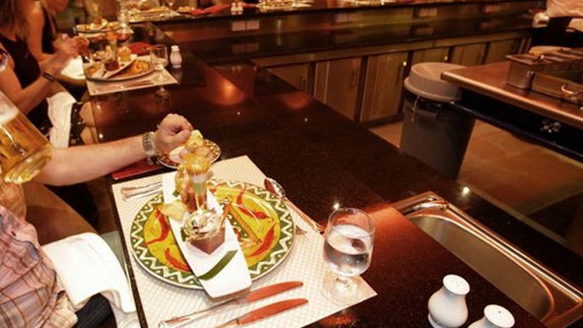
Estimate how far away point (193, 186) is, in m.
0.935
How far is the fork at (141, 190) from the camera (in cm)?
110.6
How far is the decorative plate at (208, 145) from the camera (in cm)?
125.0
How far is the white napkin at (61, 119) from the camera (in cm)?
200.2
